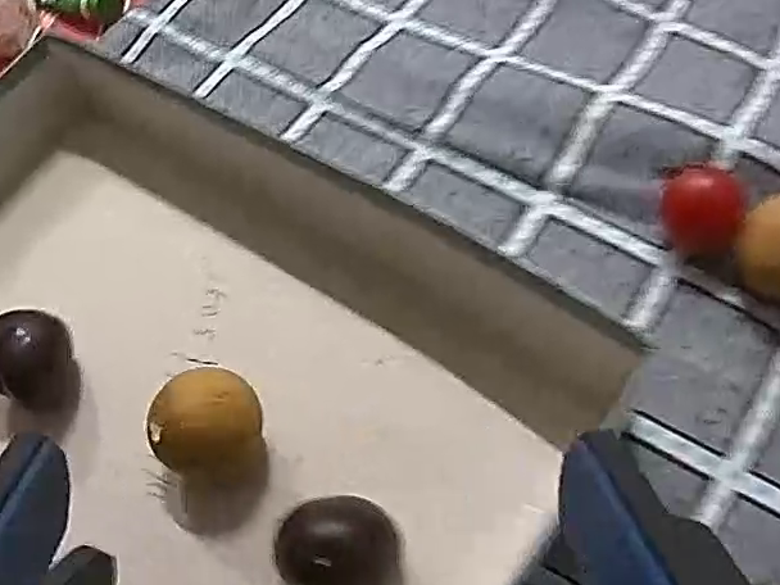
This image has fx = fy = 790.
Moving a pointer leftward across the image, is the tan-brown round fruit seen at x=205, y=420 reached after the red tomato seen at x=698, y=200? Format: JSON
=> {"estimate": "yes"}
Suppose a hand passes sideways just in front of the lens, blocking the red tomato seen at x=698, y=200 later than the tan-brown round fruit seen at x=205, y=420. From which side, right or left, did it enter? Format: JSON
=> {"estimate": "left"}
